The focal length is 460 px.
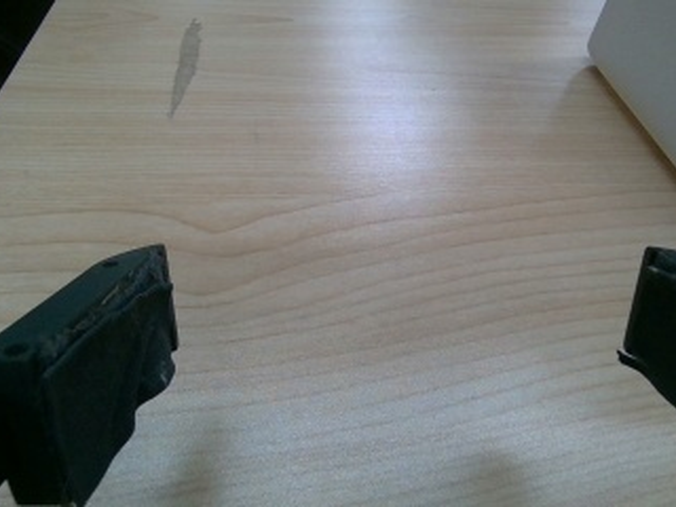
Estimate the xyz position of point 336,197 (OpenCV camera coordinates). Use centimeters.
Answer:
(0.0, -2.1, 16.9)

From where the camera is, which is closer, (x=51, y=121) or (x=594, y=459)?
(x=594, y=459)

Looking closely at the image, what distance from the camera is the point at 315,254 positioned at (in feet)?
0.493

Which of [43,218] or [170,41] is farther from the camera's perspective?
[170,41]

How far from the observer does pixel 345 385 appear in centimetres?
12.2

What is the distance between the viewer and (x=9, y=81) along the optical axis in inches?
8.00

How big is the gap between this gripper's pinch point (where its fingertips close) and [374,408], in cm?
3.3

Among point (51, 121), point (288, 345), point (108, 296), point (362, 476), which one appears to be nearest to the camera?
point (108, 296)

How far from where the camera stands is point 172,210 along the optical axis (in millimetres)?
159

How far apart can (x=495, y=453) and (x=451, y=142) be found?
130mm

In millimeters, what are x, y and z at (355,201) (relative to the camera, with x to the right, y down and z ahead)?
(7, -19, 168)

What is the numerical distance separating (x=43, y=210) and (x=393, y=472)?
138mm

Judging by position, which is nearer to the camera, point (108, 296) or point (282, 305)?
point (108, 296)

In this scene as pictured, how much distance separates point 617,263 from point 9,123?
23.6cm

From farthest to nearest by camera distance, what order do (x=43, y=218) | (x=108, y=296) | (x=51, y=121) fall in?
(x=51, y=121), (x=43, y=218), (x=108, y=296)

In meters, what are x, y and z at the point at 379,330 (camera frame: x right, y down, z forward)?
(0.012, 0.022, 0.133)

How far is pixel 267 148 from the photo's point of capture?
0.607 feet

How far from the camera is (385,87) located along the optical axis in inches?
8.77

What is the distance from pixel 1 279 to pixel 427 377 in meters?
0.126

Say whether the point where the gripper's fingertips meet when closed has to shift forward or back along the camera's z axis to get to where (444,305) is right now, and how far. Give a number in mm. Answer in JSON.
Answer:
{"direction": "forward", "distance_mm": 28}

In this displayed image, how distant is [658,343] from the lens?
8.1 cm

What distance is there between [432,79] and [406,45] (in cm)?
3.7

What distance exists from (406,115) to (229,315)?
127 mm

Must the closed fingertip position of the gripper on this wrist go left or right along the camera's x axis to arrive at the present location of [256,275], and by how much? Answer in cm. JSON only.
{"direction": "left", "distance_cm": 3.8}

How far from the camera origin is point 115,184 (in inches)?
6.52

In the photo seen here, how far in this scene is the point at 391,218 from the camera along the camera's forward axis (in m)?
0.164

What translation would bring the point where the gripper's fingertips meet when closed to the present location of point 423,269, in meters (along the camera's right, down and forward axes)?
(0.015, -0.002, 0.036)
